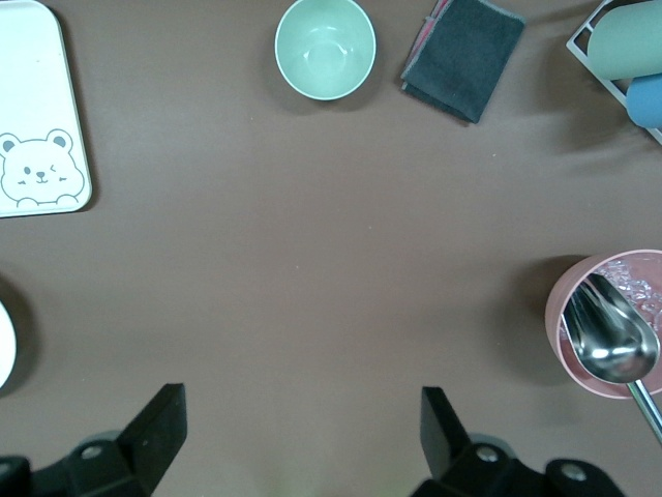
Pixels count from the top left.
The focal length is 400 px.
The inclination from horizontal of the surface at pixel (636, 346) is 32°.
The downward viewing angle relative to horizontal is 80°.
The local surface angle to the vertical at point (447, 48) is 84°.
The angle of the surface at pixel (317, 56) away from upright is 85°.
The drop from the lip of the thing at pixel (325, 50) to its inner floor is 2.9 cm.
